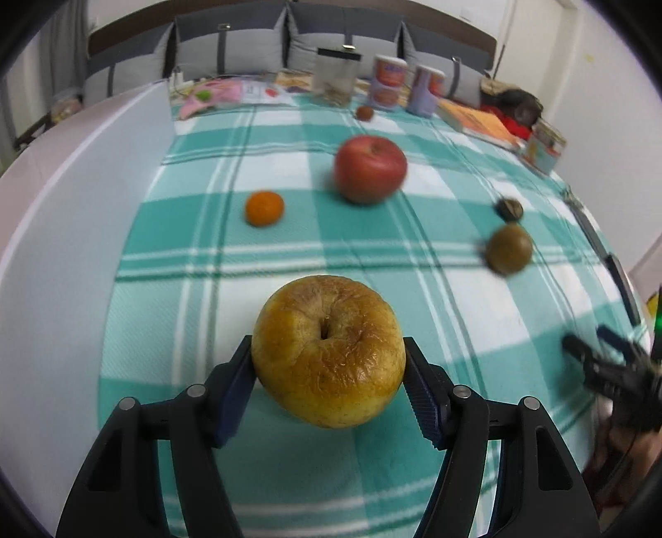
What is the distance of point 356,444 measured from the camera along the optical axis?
11.7 centimetres

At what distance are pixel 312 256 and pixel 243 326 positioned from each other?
0.072 meters

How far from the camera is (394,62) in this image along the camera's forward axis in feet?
1.128

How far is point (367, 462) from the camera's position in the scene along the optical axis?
0.111 meters

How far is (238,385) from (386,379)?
5.3 cm

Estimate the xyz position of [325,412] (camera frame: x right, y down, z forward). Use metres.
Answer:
(-0.001, 0.048, 0.079)

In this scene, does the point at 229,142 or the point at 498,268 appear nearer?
the point at 498,268

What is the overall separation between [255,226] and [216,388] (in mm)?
152

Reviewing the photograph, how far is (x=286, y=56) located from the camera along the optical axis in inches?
34.82

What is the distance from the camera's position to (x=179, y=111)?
1.077 ft

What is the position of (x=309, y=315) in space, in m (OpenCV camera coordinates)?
(-0.007, 0.015, 0.093)

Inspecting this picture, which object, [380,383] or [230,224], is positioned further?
[230,224]

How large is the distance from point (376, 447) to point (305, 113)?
45.3cm

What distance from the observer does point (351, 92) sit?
407 millimetres

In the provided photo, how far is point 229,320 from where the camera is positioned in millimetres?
153

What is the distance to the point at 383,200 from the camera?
8.78 inches

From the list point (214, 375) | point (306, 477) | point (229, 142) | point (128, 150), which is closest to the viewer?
point (214, 375)

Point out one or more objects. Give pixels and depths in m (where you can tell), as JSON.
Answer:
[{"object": "red apple", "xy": [370, 169], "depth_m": 0.196}, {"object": "dark shrivelled fruit", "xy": [510, 209], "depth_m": 0.249}, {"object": "white board", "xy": [83, 186]}, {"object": "green checked cloth", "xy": [372, 257], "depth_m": 0.196}, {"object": "wrinkled yellow apple", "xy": [329, 352], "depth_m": 0.084}, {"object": "brown-green round fruit", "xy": [509, 248], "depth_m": 0.184}]
